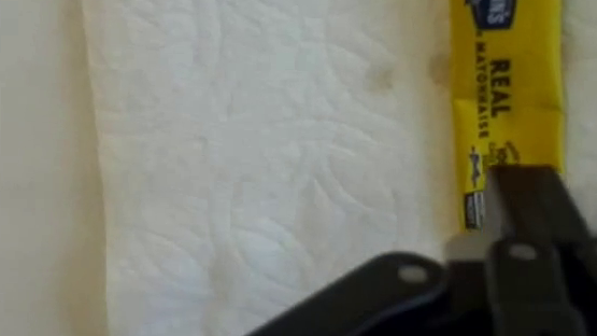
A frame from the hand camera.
| range to the folded paper towel at pixel 261,47 | 200 millimeters |
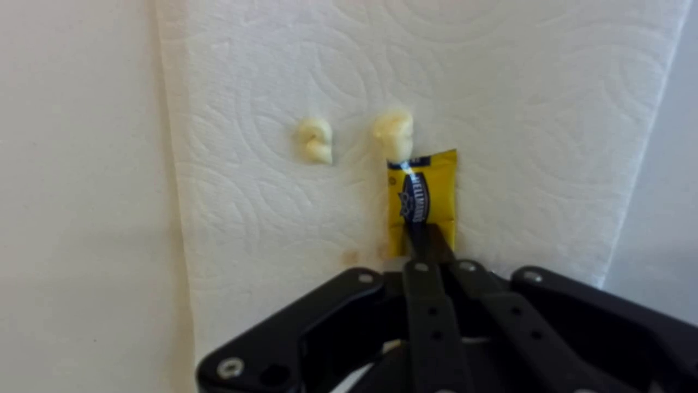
| range to the surface at 225,210 | 172 millimeters |
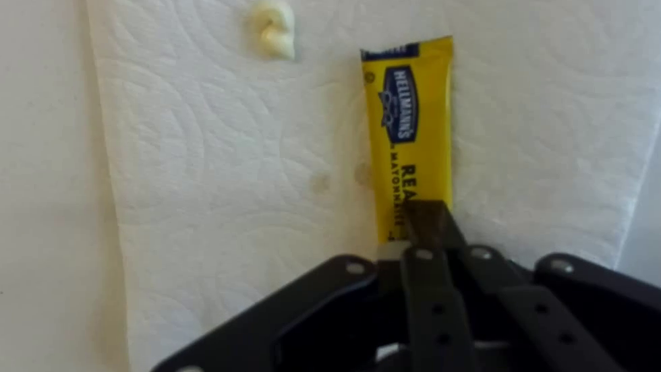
| range to the cream dab at pixel 276,32 | 154 millimeters |
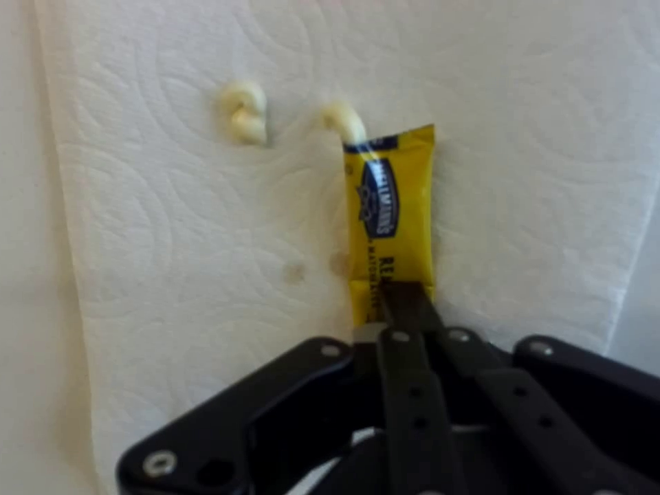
| range to the surface at 168,26 | 143 millimeters |
